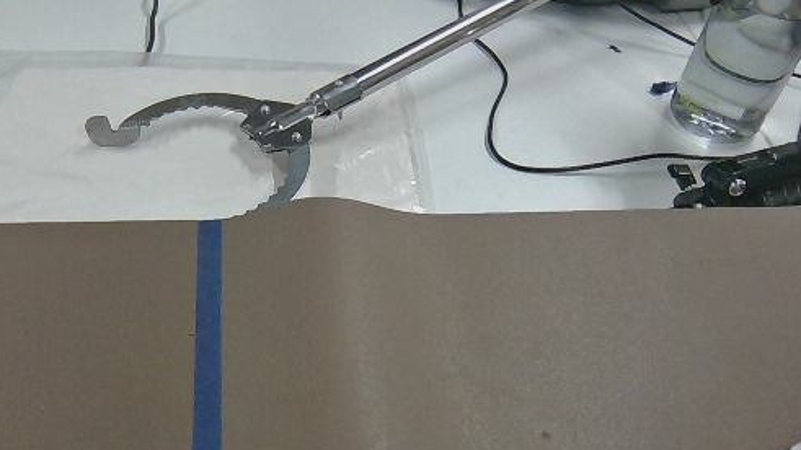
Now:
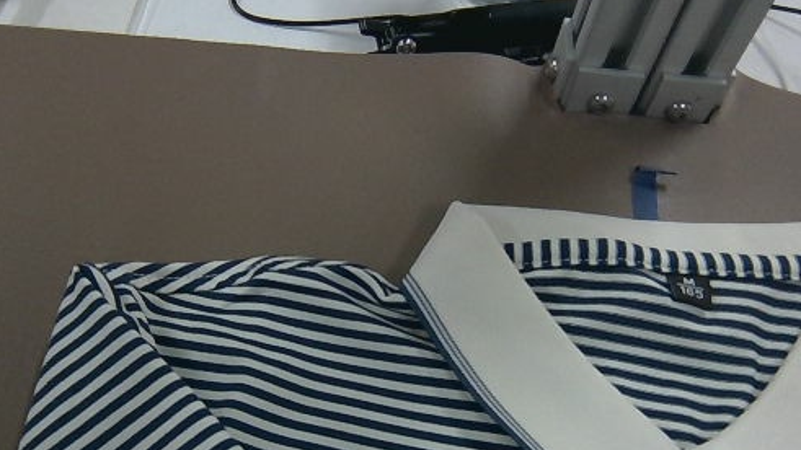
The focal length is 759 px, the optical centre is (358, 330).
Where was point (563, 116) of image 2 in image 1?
out of view
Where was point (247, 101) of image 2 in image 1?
[746, 263]
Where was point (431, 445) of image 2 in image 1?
out of view
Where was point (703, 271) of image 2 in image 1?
out of view
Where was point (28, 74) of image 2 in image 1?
[544, 261]
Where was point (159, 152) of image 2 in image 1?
[710, 322]
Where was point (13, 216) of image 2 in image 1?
[634, 402]
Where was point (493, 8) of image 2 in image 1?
[797, 146]
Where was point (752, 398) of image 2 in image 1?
out of view
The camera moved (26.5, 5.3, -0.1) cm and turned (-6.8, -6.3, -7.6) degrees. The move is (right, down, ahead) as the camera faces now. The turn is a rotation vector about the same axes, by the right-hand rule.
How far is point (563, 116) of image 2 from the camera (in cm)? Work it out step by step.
Match in image 1: out of view, so can't triangulate
Depth by eye ≈ 31.8 cm
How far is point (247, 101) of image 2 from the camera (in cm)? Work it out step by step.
Match in image 1: (746, 263)
Lens distortion: small
With the camera's turn undone = (746, 263) rotated by (6.8, 6.3, 7.6) degrees = (877, 226)
Shift in x = 877 - 247 = 630 px
Pixels from centre = 877 - 358 = 519 px
Depth = (focal length · move right - pixels from centre · move ahead) / shift = (759 · 26.5 - 519 · (-0.1)) / 630 = (20113.5 - (-51.9)) / 630 = 20165.4 / 630 = 32.0 cm
